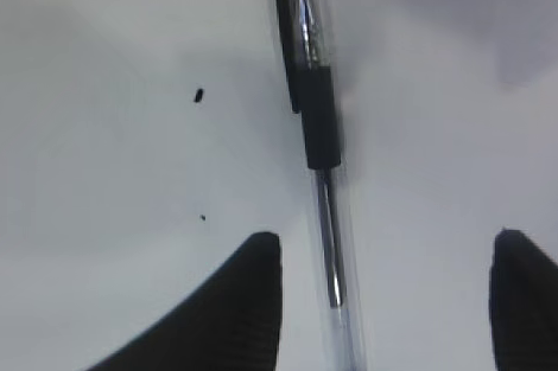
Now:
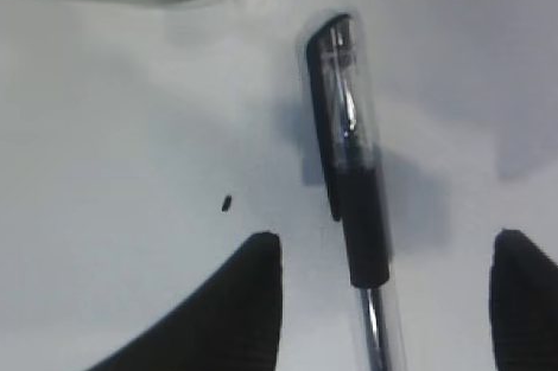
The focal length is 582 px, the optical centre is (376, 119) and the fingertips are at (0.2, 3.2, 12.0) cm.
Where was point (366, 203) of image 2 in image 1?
[321, 96]
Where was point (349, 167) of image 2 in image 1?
[308, 64]
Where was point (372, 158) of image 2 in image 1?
[328, 56]
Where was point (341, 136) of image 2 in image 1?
[301, 35]
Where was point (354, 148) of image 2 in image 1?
[312, 47]
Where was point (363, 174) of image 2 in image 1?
[320, 70]
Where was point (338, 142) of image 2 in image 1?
[299, 40]
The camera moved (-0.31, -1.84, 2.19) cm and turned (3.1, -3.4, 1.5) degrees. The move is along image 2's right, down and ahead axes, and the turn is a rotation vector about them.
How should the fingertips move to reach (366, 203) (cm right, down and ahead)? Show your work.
Same point in image 1: (321, 96)
Lens distortion: small
With the camera's turn undone = (321, 96) rotated by (-3.1, 3.4, -1.5) degrees = (356, 129)
Parallax in y = 129 - 203 = -74 px
Pixels from centre = 129 - 119 = 10 px
Depth = (focal length * move down - pixels from centre * move ahead) / parallax = (582 * (-1.84) - 10 * 2.19) / (-74) = (-1070.88 - 21.9) / (-74) = -1092.78 / (-74) = 14.8 cm
Right of the camera = (x - centre x) * depth / focal length = (366 - 376) * 14.8 / 582 = -0.3 cm
Down from the camera = (y - centre y) * depth / focal length = (203 - 119) * 14.8 / 582 = 2.1 cm
From the fingertips = (right, down, depth) - fingertips = (-0.3, 2.1, 14.8) - (0.2, 3.2, 12.0) = (-0.5, -1.1, 2.8) cm
Between the fingers? no
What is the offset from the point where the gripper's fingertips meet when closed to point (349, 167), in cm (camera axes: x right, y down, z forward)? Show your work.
Same point in image 1: (308, 64)
Lens distortion: small
With the camera's turn undone = (308, 64) rotated by (-3.1, 3.4, -1.5) degrees = (342, 97)
Parallax in y = 97 - 167 = -70 px
Pixels from centre = 97 - 119 = -22 px
Depth = (focal length * move down - pixels from centre * move ahead) / parallax = (582 * (-1.84) - (-22) * 2.19) / (-70) = (-1070.88 - (-48.18)) / (-70) = -1022.7 / (-70) = 14.6 cm
Right of the camera = (x - centre x) * depth / focal length = (349 - 376) * 14.6 / 582 = -0.7 cm
Down from the camera = (y - centre y) * depth / focal length = (167 - 119) * 14.6 / 582 = 1.2 cm
From the fingertips = (right, down, depth) - fingertips = (-0.7, 1.2, 14.6) - (0.2, 3.2, 12.0) = (-0.9, -2.0, 2.6) cm
Between the fingers? no
